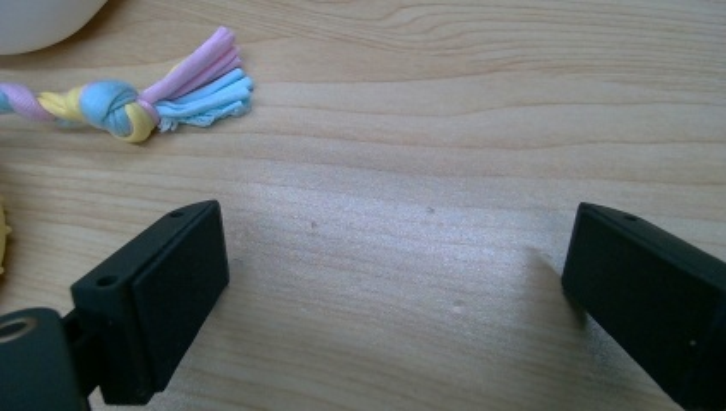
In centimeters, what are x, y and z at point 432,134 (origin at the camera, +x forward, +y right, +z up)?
(11.8, 2.2, 2.2)

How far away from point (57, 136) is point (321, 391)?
0.11 metres

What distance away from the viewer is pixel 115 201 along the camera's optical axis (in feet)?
0.35

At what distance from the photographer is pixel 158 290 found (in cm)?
6.4

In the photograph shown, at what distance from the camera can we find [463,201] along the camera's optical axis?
10.7cm

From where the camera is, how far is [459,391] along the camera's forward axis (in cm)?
8.5

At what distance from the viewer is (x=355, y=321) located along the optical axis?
0.303 ft

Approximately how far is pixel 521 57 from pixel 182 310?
13.3cm

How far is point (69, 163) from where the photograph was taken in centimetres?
11.3

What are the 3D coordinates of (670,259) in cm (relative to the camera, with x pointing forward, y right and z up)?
(6.2, 5.1, -0.9)

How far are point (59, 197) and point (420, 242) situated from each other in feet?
0.35

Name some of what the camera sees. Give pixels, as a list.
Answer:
- braided pastel rope [129, 98]

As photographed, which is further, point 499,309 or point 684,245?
point 499,309

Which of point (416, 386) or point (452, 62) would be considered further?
point (452, 62)

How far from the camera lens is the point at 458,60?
0.433 ft

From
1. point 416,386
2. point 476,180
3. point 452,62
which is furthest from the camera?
point 452,62

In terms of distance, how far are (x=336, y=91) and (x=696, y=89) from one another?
0.403ft

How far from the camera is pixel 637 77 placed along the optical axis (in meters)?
0.13
